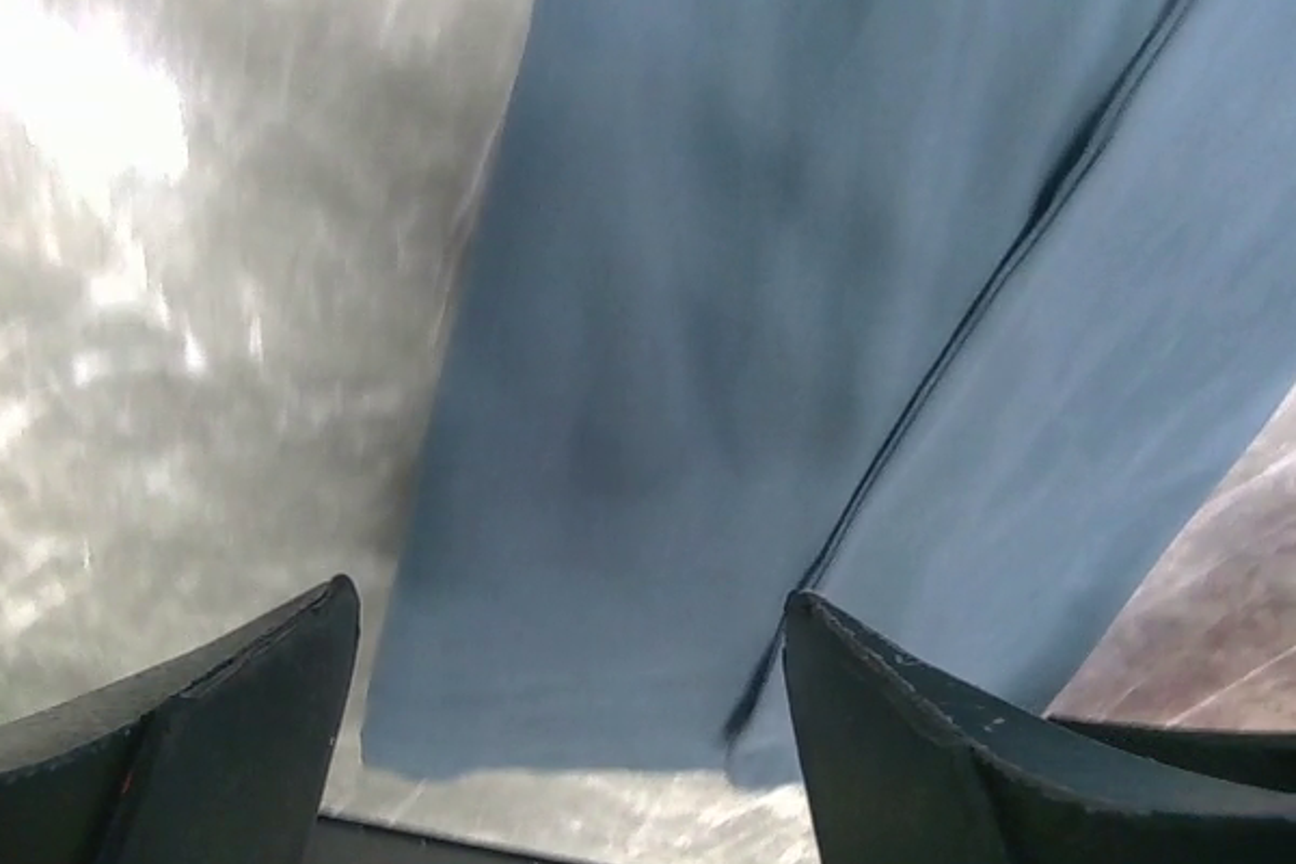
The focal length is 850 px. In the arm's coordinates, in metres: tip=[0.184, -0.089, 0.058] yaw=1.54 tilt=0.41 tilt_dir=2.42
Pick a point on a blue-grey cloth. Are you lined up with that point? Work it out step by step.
Blue-grey cloth: pixel (942, 245)
Spot straight below the gripper: (516, 460)
Error right in the image ≈ 0.097 m
Error up in the image ≈ 0.045 m
Image right, in the arm's axes = (cos(yaw), sin(yaw)) = (cos(1.54), sin(1.54)) = (0.031, 1.000)
Image up, in the arm's axes = (-sin(yaw), cos(yaw)) = (-1.000, 0.031)
Move = error right · image right + error up · image up = 0.097 · (0.031, 1.000) + 0.045 · (-1.000, 0.031) = (-0.042, 0.098) m
Goal = tip + move = (0.184, -0.089) + (-0.042, 0.098) = (0.142, 0.009) m
Distance to move = √((-0.042)² + 0.098²) = 0.107 m
Lined up (within 0.02 m)? 0.107 ≥ 0.02, so no
